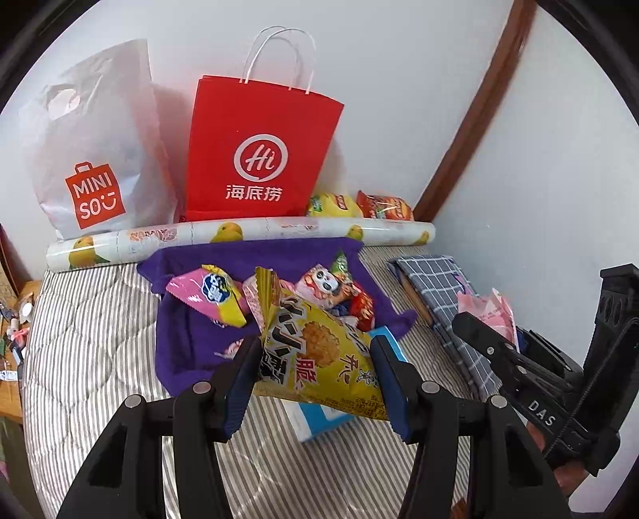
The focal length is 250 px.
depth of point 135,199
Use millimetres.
272 millimetres.
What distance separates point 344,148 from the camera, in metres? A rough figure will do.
0.51 metres.
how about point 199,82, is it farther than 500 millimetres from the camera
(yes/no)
No.
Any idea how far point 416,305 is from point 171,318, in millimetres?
427 millimetres.
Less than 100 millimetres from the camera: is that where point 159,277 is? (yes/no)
No.
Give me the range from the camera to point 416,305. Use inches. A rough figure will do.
18 inches.
